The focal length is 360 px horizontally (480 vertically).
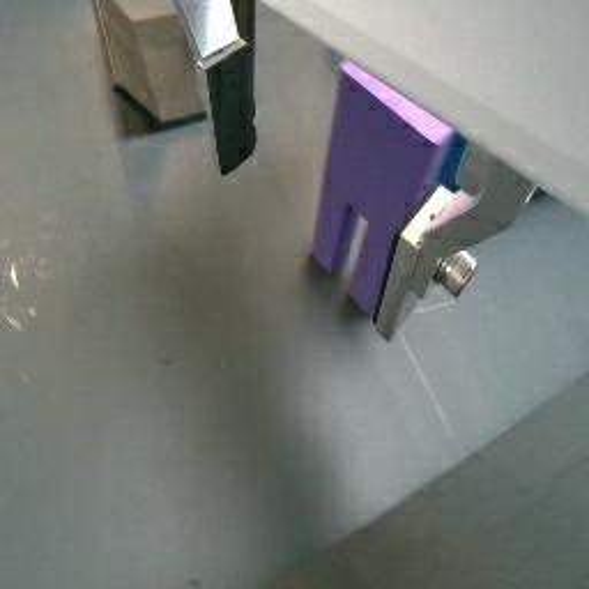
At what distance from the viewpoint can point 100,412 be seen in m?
0.185

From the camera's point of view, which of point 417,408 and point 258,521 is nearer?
point 258,521

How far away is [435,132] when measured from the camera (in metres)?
0.146

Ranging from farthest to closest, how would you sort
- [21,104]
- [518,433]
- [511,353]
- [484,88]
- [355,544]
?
[21,104] → [511,353] → [518,433] → [355,544] → [484,88]

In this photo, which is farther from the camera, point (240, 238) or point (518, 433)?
point (240, 238)

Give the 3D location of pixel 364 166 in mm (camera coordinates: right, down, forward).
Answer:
(37, -46, 174)

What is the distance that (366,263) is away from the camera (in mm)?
204

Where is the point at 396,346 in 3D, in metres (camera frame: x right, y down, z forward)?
(0.066, 0.024, 0.217)

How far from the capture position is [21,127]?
269 millimetres

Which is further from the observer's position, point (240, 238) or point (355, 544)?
point (240, 238)

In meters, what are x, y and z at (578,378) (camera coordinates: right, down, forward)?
(0.179, 0.039, 0.219)

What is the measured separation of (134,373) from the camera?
196 mm

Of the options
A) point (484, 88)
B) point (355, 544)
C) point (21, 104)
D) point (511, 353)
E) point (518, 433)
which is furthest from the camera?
point (21, 104)

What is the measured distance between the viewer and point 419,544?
150 mm

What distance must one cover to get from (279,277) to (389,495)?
114mm

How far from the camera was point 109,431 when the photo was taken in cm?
18.2

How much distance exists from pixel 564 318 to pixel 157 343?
262mm

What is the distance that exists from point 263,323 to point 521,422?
14.9 centimetres

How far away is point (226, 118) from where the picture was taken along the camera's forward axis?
0.154m

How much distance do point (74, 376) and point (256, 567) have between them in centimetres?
12.1

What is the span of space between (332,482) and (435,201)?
116 mm

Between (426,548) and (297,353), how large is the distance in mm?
97

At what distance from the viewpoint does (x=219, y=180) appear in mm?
263
